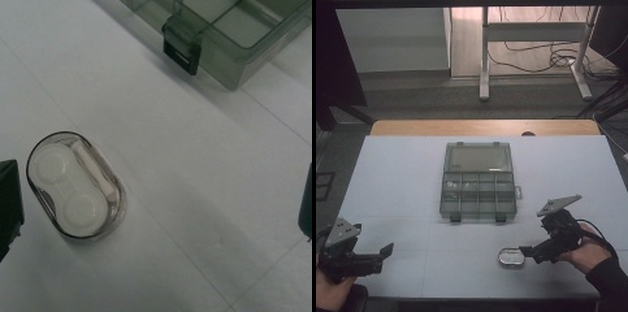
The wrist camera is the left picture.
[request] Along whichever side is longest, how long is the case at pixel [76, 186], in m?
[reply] about 0.064 m
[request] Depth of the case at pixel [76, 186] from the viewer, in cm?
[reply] about 15.2 cm
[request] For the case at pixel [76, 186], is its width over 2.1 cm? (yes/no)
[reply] yes
